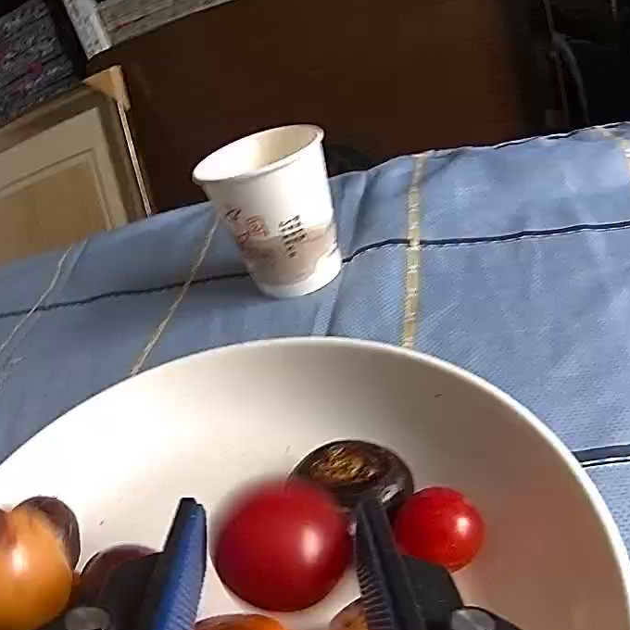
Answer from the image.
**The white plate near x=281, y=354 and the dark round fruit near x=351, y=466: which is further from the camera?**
white plate

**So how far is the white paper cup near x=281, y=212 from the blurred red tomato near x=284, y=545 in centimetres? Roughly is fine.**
22

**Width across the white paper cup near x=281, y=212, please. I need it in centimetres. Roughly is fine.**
6

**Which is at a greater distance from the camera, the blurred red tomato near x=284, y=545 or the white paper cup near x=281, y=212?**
white paper cup

